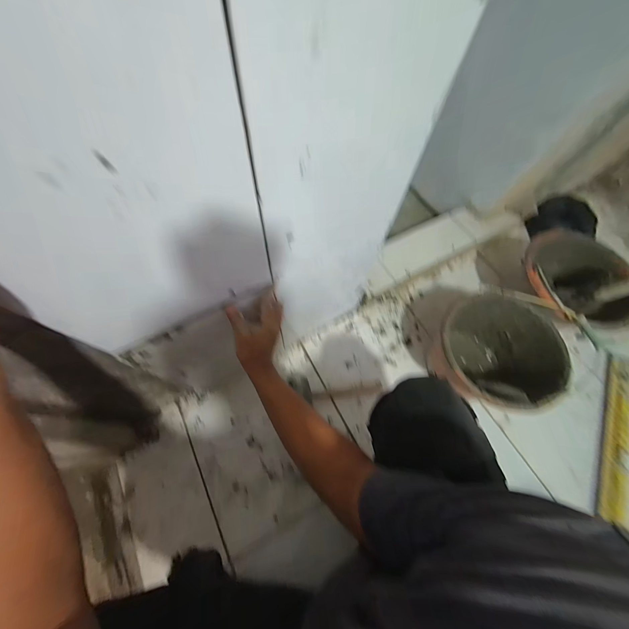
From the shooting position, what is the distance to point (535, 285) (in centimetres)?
67.3

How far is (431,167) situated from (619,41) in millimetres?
500

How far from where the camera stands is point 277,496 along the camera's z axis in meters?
0.606

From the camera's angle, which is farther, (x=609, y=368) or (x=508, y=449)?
(x=609, y=368)

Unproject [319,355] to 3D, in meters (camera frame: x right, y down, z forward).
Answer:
(0.014, 0.115, 0.750)

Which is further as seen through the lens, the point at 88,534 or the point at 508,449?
the point at 508,449

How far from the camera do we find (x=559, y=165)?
2.704ft

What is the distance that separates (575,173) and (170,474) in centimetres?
145.8

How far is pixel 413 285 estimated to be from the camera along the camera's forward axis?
856 mm

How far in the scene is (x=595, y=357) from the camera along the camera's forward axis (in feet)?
2.530

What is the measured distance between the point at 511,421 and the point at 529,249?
45.7 cm

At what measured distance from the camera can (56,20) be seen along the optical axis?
0.138m

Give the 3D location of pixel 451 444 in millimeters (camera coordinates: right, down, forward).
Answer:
(164, 156, 317)

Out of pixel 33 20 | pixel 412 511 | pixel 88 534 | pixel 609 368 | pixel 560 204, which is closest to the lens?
pixel 33 20

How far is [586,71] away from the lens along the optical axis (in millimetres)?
607

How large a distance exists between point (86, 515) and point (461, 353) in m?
0.962

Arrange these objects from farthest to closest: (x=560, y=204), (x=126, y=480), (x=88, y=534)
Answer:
(x=560, y=204), (x=126, y=480), (x=88, y=534)

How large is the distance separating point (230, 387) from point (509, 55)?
1152mm

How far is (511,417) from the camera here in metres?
0.709

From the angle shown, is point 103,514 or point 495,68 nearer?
point 103,514

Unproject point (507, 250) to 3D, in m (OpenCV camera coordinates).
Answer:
(0.645, -0.215, 0.885)

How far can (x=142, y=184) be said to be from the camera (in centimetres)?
21.1

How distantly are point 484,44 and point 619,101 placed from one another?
14.52 inches
